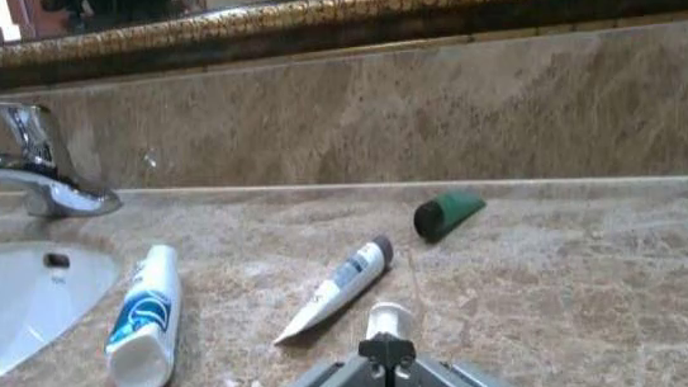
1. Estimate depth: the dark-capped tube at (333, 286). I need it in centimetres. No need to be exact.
It's roughly 30 centimetres from the lens.
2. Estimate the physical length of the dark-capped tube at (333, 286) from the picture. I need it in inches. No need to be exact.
It's 4 inches long.
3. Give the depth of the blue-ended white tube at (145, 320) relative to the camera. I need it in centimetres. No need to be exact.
Estimated at 26 centimetres.
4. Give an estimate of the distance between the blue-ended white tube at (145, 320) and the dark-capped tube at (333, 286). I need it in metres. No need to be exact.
Roughly 0.12 metres in a straight line.
